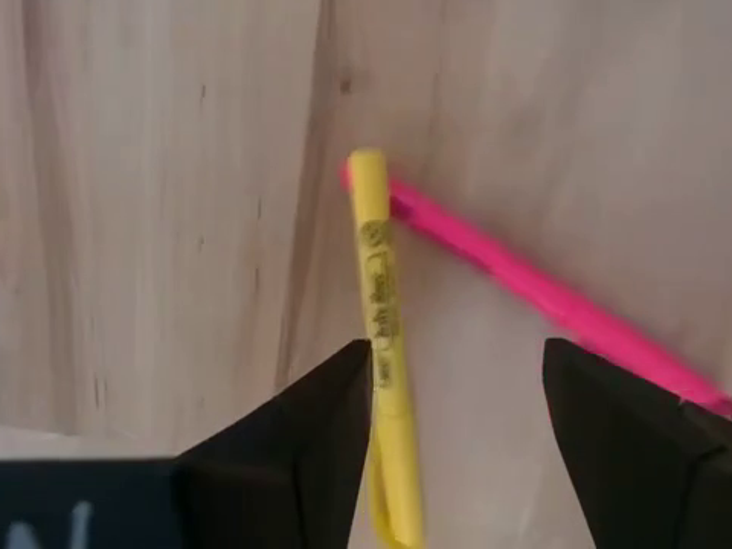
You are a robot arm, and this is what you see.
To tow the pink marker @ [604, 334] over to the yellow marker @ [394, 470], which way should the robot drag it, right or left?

Left

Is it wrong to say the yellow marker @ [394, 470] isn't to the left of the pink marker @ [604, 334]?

Yes

